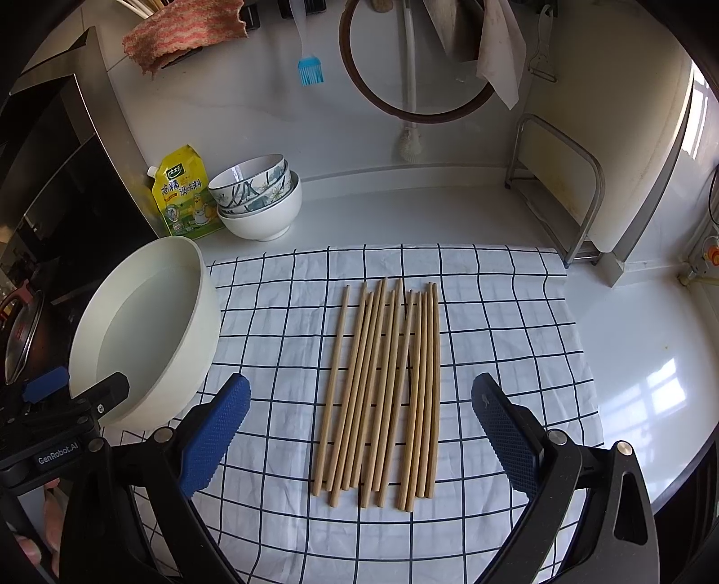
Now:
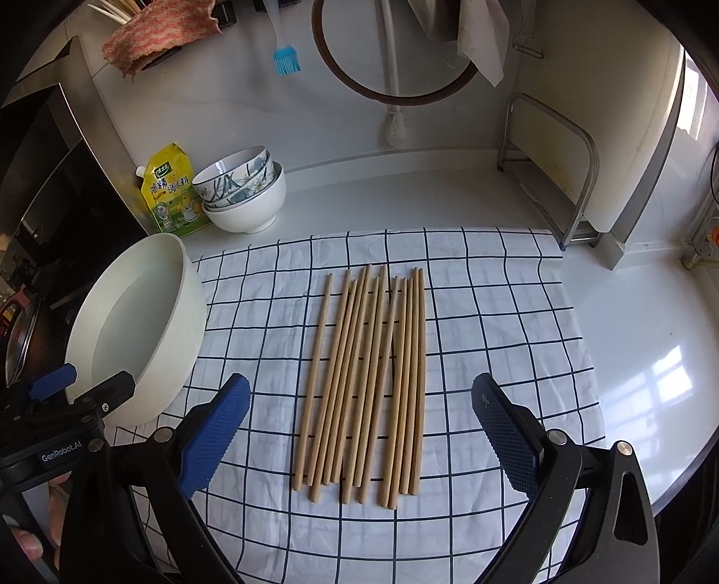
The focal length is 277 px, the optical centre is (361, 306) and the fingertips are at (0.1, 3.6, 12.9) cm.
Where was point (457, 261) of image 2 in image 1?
[469, 277]
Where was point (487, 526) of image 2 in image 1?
[497, 526]
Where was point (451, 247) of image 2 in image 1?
[464, 264]
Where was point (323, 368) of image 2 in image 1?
[342, 377]
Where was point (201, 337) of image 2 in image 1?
[215, 343]
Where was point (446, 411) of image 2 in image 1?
[459, 419]
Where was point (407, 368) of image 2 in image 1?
[423, 378]
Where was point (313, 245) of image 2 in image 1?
[330, 256]
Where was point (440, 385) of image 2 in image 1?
[454, 394]
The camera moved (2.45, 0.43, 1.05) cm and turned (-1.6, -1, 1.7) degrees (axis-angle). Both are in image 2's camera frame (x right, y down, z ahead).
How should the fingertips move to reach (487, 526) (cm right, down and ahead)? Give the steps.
Same point in image 1: (497, 526)
Lens distortion: too large to triangulate
Estimated depth: about 16.2 cm
Right of the camera: about 10.9 cm
Down from the camera: about 18.9 cm
Offset = (right, down, depth) - fingertips = (10.9, 18.9, 16.2) - (0.1, 3.6, 12.9) = (10.8, 15.3, 3.3) cm
Between the fingers? no
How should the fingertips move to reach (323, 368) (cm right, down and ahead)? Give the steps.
Same point in image 1: (342, 377)
Lens distortion: small
Corrected for the turn = (342, 377) rotated by (1.6, 1, -1.7) degrees = (349, 369)
Shift in x = 349 - 323 = 26 px
Pixels from centre = 349 - 361 = -12 px
Depth = (focal length * move right - pixels from centre * move ahead) / shift = (277 * 2.45 - (-12) * 1.05) / 26 = (678.65 - (-12.6)) / 26 = 691.25 / 26 = 26.6 cm
Right of the camera: about -3.7 cm
Down from the camera: about 6.1 cm
Offset = (right, down, depth) - fingertips = (-3.7, 6.1, 26.6) - (0.1, 3.6, 12.9) = (-3.8, 2.5, 13.7) cm
Between the fingers? no
